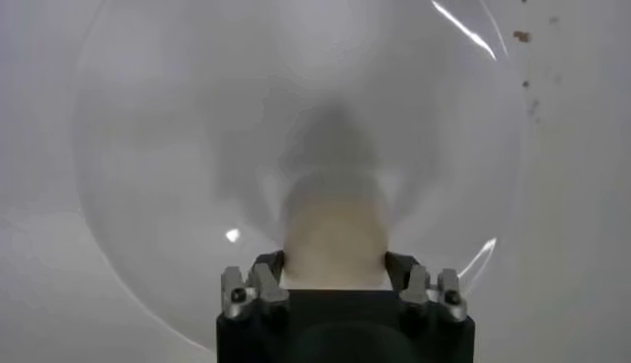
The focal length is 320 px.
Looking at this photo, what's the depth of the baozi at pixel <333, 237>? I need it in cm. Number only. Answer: 22.7
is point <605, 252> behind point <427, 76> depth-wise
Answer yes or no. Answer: yes
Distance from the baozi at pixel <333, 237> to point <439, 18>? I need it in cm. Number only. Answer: 17.4
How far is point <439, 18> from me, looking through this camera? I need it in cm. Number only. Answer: 23.1
